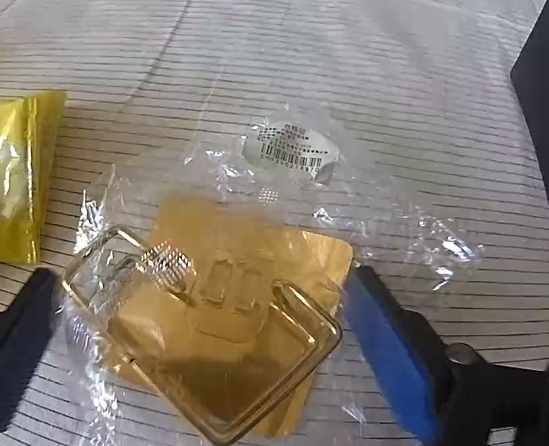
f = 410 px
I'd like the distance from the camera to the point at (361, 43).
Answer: Close to 0.182 meters.
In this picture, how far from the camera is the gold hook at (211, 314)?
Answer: Maybe 0.101 meters.
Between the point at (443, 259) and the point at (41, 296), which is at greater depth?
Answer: The point at (443, 259), by depth.
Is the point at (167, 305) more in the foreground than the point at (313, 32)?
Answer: Yes.
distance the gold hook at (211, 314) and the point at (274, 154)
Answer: My estimate is 0.071 meters.
